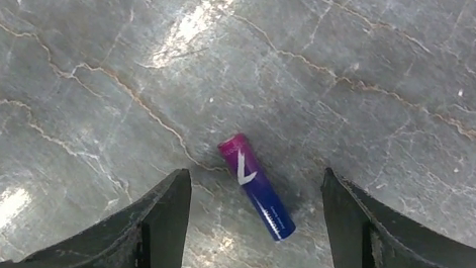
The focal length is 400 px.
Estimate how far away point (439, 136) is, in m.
0.147
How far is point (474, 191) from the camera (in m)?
0.150
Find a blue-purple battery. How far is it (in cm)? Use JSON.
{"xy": [236, 152], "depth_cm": 14.4}
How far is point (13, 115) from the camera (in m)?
0.157
